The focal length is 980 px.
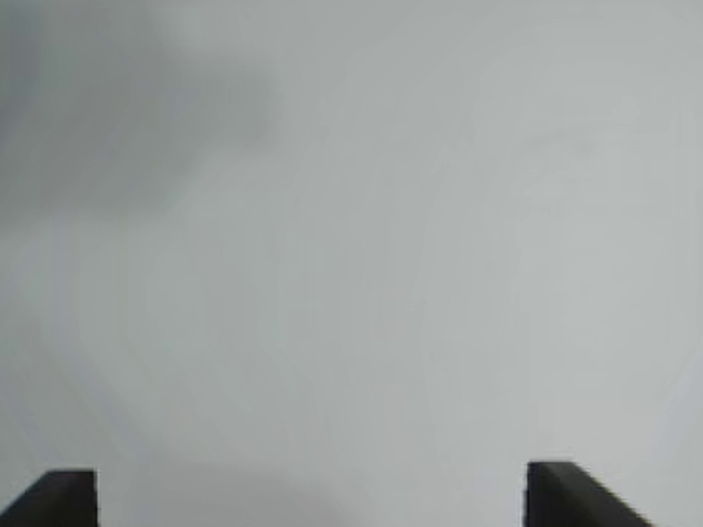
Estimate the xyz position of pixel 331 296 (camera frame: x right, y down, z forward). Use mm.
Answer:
(-6, 10, 298)

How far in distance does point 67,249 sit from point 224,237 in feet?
0.15

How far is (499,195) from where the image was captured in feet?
0.96

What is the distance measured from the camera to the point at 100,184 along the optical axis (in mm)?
285

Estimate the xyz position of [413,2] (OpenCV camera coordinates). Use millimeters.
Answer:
(17, -73, 278)

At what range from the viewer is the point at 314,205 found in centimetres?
29.1

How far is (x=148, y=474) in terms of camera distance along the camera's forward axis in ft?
1.02

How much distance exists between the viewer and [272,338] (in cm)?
30.1

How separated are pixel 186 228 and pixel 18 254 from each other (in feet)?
0.17

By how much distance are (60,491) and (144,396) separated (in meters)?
0.20

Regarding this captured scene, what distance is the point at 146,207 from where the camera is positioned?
11.33 inches

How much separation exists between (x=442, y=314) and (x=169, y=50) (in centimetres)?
11.3

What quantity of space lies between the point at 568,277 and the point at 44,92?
164 mm

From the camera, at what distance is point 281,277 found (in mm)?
296

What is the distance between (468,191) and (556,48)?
0.153 feet

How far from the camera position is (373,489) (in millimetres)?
315

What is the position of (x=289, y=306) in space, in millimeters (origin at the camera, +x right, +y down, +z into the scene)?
(-19, 13, 298)

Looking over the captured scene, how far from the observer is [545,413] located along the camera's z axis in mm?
312
